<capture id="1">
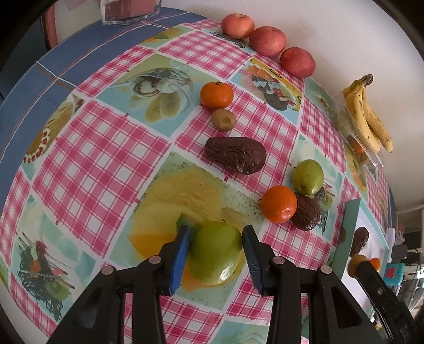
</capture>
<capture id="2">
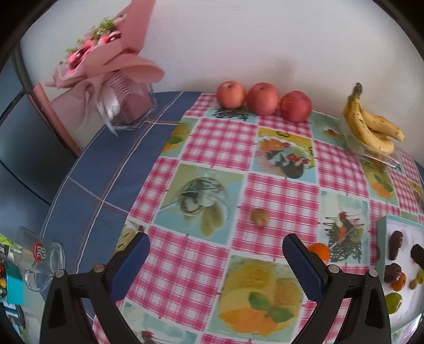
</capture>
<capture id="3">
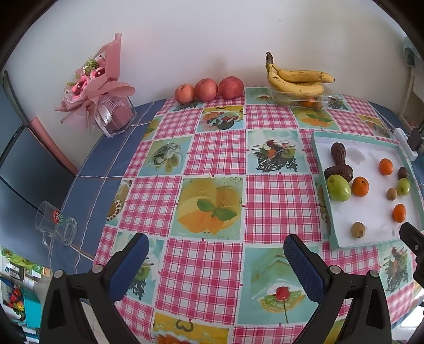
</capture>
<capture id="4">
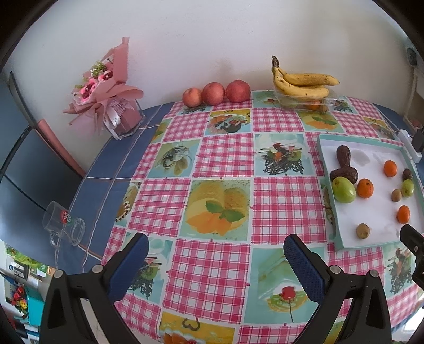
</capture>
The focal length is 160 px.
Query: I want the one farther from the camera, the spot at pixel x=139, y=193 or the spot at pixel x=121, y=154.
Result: The spot at pixel x=121, y=154.
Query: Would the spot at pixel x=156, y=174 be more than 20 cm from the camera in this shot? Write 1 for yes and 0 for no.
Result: 1
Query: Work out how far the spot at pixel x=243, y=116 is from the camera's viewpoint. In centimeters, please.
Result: 40.2 cm.
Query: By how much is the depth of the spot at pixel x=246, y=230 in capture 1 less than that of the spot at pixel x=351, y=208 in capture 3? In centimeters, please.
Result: 9.5 cm.
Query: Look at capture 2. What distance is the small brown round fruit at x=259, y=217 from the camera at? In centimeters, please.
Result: 20.4 cm.
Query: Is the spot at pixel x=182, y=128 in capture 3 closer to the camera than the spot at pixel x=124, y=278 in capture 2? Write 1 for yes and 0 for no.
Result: 0
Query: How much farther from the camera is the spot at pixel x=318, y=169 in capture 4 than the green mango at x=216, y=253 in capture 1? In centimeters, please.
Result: 16.5 cm.
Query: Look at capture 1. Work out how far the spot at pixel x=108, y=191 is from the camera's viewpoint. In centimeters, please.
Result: 12.1 cm.
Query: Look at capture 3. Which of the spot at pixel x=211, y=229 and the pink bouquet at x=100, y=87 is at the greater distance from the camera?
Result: The pink bouquet at x=100, y=87.
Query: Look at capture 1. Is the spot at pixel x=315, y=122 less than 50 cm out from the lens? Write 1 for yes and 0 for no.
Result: 1
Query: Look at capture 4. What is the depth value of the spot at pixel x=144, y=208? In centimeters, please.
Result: 31.5 cm.
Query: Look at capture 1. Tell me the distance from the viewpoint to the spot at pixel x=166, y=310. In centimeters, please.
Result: 11.0 cm.
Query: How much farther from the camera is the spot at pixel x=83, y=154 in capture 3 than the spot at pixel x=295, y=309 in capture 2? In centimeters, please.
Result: 79.3 cm.
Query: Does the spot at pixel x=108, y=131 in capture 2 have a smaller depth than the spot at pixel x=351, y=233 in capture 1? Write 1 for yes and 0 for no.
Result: 0
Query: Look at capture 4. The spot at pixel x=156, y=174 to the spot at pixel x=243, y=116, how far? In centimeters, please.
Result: 26.8 cm.
